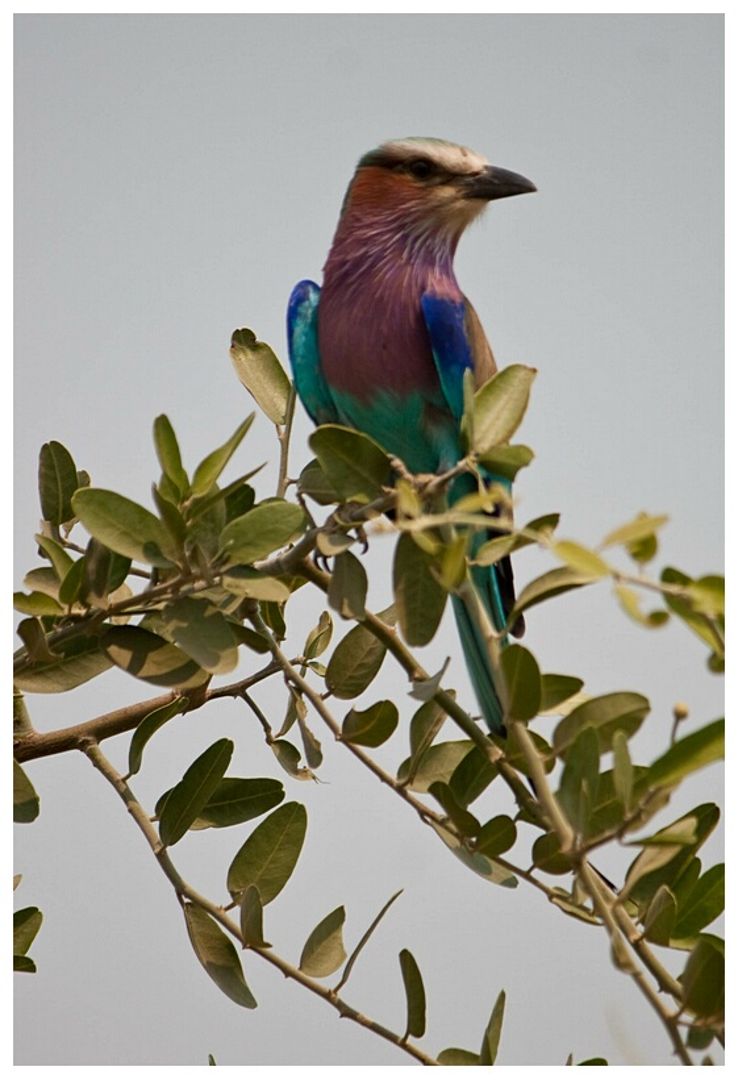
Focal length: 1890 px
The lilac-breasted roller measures 9.8 centimetres across.
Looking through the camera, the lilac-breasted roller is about 97.6 centimetres away.
